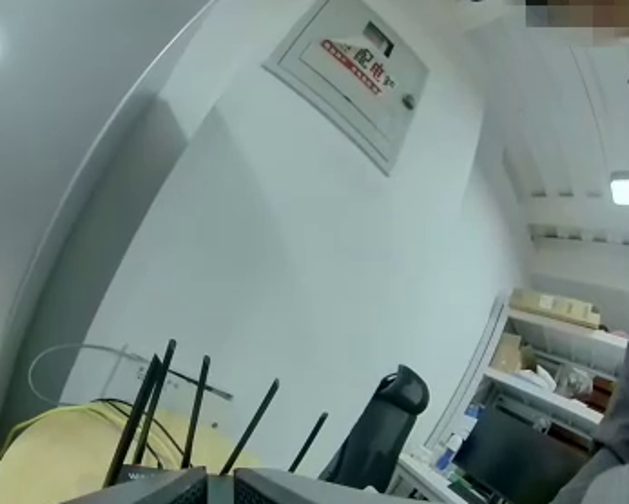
For this image, determine the depth of the spot at pixel <381, 287>.
0.916 meters
need distance the spot at pixel <426, 374> to the spot at pixel <336, 231>
1.058 meters
Guess how far the spot at pixel <428, 396> is from the lens.
1.249 meters
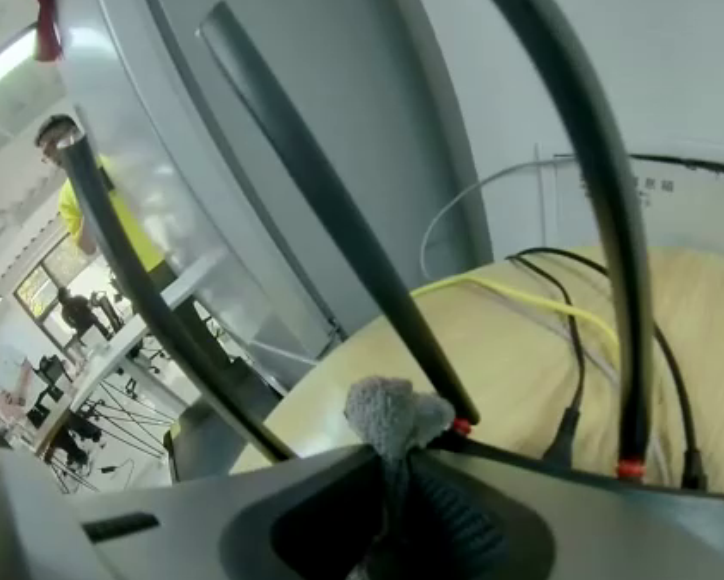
For this image, determine the depth of the spot at pixel <348, 85>.
0.358 meters
need distance the spot at pixel <226, 164> to the spot at pixel <396, 86>
0.383 meters
Guess how far the spot at pixel <487, 451> is from the lens.
0.100 meters
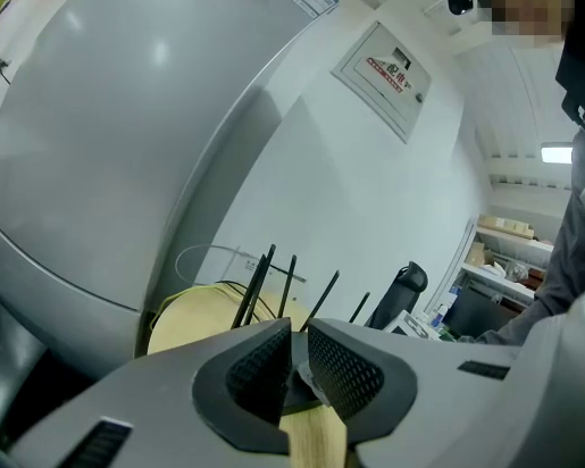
For this image, determine the depth of the spot at pixel <230, 272>.
0.636 meters
need distance the spot at pixel <181, 182> to the spot at pixel <265, 251>
0.439 meters
Guess how far the spot at pixel <357, 294> is from the lens.
0.821 meters
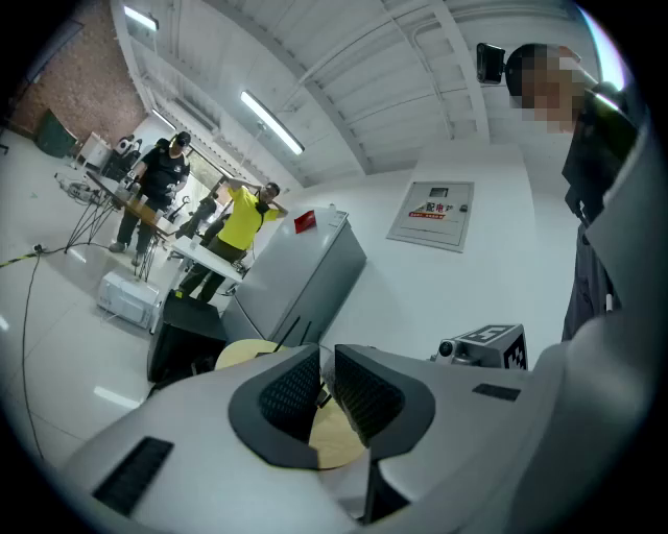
For this image, determine the depth of the spot at pixel <342, 148>.
2.043 meters
need distance the spot at pixel <342, 148> to the spot at pixel <260, 168>
2.517 meters
Guess how far the spot at pixel <351, 210> is from the lens.
1.707 meters
